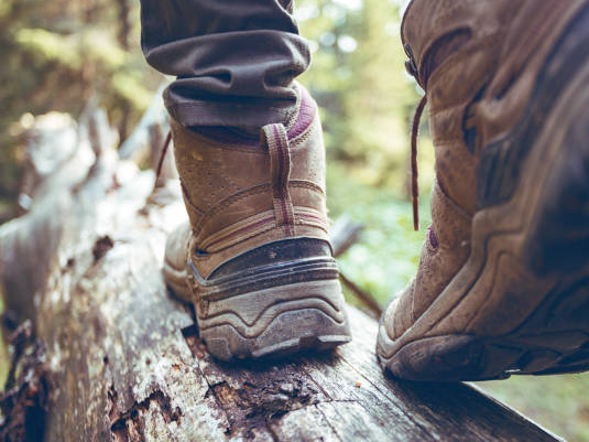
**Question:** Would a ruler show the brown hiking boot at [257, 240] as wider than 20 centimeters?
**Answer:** no

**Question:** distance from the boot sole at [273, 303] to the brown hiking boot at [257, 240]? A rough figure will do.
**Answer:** approximately 4 centimeters

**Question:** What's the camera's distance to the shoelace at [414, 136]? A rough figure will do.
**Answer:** approximately 26 centimeters

